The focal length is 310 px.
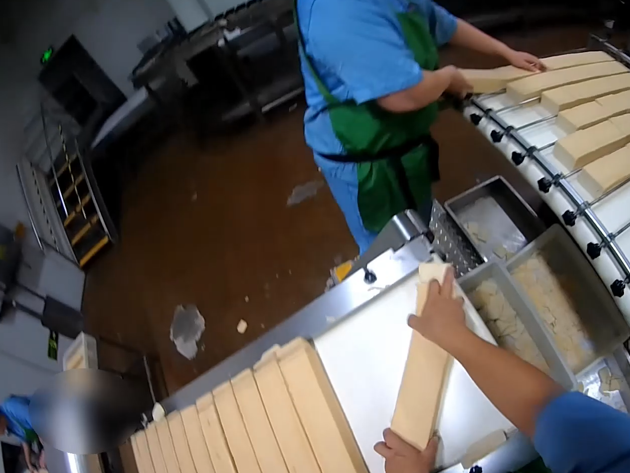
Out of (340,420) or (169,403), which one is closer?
(340,420)

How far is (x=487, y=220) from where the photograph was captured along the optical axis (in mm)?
1576

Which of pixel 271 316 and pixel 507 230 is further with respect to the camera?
pixel 271 316

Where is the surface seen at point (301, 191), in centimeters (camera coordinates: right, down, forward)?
(-11.4, -36.1, 247.0)

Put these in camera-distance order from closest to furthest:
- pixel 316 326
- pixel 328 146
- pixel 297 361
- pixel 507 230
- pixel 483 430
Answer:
pixel 483 430 < pixel 297 361 < pixel 316 326 < pixel 328 146 < pixel 507 230

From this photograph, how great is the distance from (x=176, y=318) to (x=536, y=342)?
2438 mm

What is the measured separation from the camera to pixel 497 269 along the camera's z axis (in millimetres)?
1168

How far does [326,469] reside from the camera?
1.631 feet

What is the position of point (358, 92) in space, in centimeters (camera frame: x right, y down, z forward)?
(7.9, -28.2, 55.2)

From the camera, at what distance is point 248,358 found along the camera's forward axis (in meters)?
0.772

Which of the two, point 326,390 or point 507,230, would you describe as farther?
point 507,230

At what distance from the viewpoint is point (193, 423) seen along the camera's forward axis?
712mm

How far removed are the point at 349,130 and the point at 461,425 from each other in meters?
0.720

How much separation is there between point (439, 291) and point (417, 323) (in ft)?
0.236

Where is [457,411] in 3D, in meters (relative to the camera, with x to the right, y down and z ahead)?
(0.298, 0.369, 0.527)

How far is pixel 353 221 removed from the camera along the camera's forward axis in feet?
3.241

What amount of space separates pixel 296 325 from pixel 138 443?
31.18 inches

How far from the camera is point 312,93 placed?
724 millimetres

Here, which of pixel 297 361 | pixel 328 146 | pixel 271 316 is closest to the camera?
pixel 297 361

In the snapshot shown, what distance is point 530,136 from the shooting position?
62.7 cm

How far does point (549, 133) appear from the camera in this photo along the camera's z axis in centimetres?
61.2

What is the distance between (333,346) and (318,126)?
552 millimetres

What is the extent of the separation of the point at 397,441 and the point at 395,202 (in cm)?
64.7
